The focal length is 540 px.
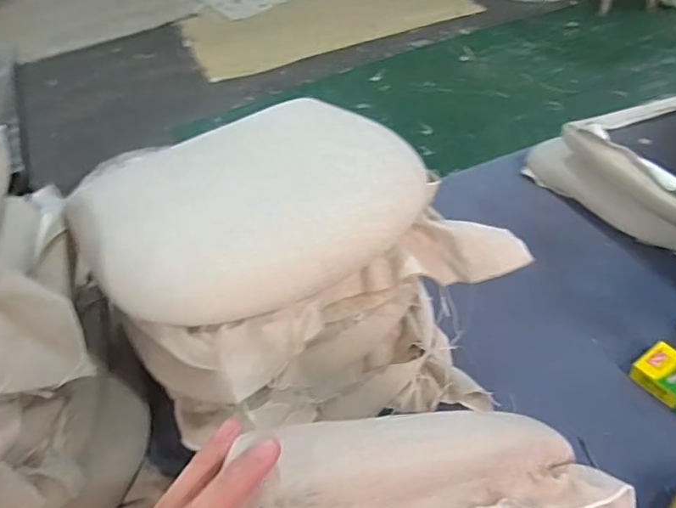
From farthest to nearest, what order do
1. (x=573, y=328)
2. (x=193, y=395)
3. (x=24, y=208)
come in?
(x=573, y=328), (x=24, y=208), (x=193, y=395)

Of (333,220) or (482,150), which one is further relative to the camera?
(482,150)

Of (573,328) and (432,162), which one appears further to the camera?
(432,162)

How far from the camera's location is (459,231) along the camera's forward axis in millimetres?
670

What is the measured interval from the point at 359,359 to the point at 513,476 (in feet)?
1.17

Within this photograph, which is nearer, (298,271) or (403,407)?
(298,271)

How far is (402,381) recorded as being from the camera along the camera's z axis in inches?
34.64

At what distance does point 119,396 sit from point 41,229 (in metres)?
0.28

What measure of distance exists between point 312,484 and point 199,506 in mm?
60

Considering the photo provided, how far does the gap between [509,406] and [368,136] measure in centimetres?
48.1

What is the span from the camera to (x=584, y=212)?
1166 mm

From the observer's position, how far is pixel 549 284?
100.4cm

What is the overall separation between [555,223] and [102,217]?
34.49 inches

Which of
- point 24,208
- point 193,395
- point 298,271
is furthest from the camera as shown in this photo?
point 24,208

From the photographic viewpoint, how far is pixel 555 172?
3.965ft

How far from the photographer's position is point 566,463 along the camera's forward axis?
0.47m

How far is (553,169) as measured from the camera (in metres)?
1.21

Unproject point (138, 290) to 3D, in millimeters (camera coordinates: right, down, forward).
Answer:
(-221, 40, 623)

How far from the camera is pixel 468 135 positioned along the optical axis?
8.879ft

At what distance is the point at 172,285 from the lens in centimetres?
61.5

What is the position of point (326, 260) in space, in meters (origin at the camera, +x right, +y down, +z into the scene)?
(-0.011, 0.007, 0.593)

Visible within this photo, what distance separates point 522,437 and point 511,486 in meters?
0.04

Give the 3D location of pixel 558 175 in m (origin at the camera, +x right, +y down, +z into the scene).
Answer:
(0.503, -0.179, 1.203)
